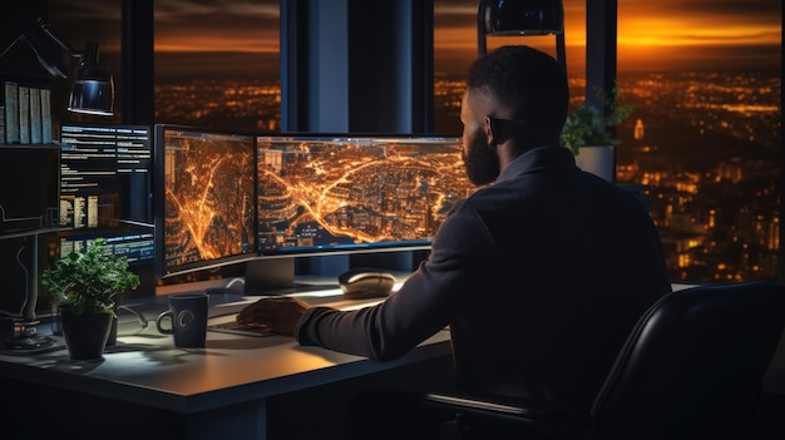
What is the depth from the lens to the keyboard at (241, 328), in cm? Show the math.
Opposite edges: (208, 327), (274, 333)
Physical size across the view: about 16.4 cm
Apparent size = sqrt((274 - 208)^2 + (333 - 327)^2) = 66 px
Focal length: about 990 px
Depth = focal length * physical size / apparent size = 990 * 16.4 / 66 = 246.0 cm
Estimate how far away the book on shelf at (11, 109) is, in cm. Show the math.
Opposite edges: (10, 81), (12, 144)
Physical size across the view: about 14.4 cm
Apparent size = sqrt((12 - 10)^2 + (144 - 81)^2) = 63 px
Depth = focal length * physical size / apparent size = 990 * 14.4 / 63 = 226.3 cm
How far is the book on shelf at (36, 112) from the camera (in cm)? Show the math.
Opposite edges: (35, 88), (36, 144)
Physical size across the view: about 13.1 cm
Apparent size = sqrt((36 - 35)^2 + (144 - 88)^2) = 56 px
Depth = focal length * physical size / apparent size = 990 * 13.1 / 56 = 231.6 cm
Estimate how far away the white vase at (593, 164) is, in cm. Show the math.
Opposite edges: (576, 162), (615, 162)
Physical size across the view: about 13.9 cm
Apparent size = 615 - 576 = 39 px
Depth = focal length * physical size / apparent size = 990 * 13.9 / 39 = 352.8 cm
